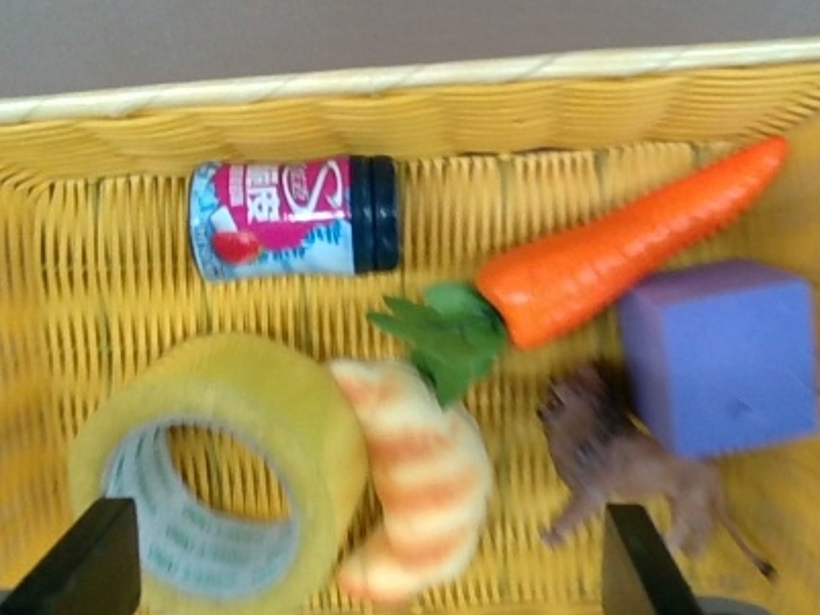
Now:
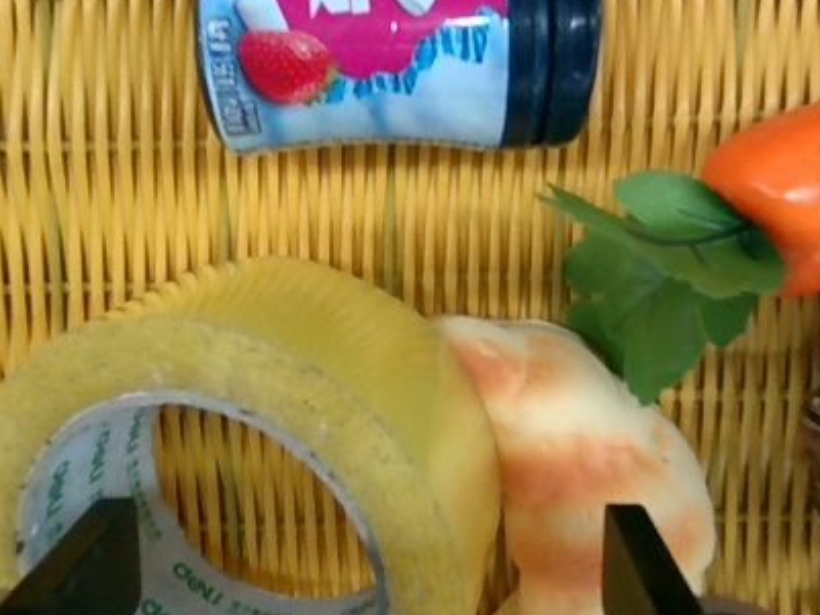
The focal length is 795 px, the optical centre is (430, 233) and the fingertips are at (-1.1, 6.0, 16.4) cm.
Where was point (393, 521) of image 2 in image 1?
[298, 481]
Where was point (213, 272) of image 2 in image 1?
[200, 347]
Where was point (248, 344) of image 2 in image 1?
[222, 393]
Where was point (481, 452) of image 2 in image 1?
[352, 441]
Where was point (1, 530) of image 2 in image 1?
[91, 491]
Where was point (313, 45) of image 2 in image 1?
[250, 237]
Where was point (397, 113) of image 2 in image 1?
[297, 265]
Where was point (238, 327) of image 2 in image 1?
[216, 384]
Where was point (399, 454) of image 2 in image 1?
[301, 447]
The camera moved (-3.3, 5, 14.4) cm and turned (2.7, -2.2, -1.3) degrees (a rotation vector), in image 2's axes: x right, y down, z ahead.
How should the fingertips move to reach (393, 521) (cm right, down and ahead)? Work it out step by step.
In image 1: (298, 481)
Lens distortion: small
With the camera's turn undone = (298, 481) rotated by (-2.7, 2.2, 1.3) degrees = (321, 518)
Disparity in x = 321 - 393 = -72 px
Pixels from centre = 321 - 430 = -109 px
Depth = (focal length * move right - pixels from centre * move ahead) / disparity = (795 * (-3.3) - (-109) * 14.4) / (-72) = (-2623.5 - (-1569.6)) / (-72) = -1053.9 / (-72) = 14.6 cm
Right of the camera = (x - centre x) * depth / focal length = (393 - 430) * 14.6 / 795 = -0.7 cm
Down from the camera = (y - centre y) * depth / focal length = (521 - 233) * 14.6 / 795 = 5.3 cm
From the fingertips = (right, down, depth) - fingertips = (-0.7, 5.3, 14.6) - (-1.1, 6.0, 16.4) = (0.4, -0.7, -1.8) cm
Between the fingers? yes
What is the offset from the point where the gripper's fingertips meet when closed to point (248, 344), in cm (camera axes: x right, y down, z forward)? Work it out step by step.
In image 1: (222, 393)
Lens distortion: small
With the camera's turn undone = (222, 393) rotated by (-2.7, 2.2, 1.3) degrees = (248, 426)
Disparity in y = 426 - 344 = 82 px
Pixels from centre = 426 - 233 = 193 px
Depth = (focal length * move down - pixels from centre * move ahead) / disparity = (795 * 5 - 193 * 14.4) / 82 = (3975 - 2779.2) / 82 = 1195.8 / 82 = 14.6 cm
Right of the camera = (x - centre x) * depth / focal length = (248 - 430) * 14.6 / 795 = -3.3 cm
Down from the camera = (y - centre y) * depth / focal length = (344 - 233) * 14.6 / 795 = 2.0 cm
From the fingertips = (right, down, depth) - fingertips = (-3.3, 2.0, 14.6) - (-1.1, 6.0, 16.4) = (-2.2, -4.0, -1.8) cm
Between the fingers? no
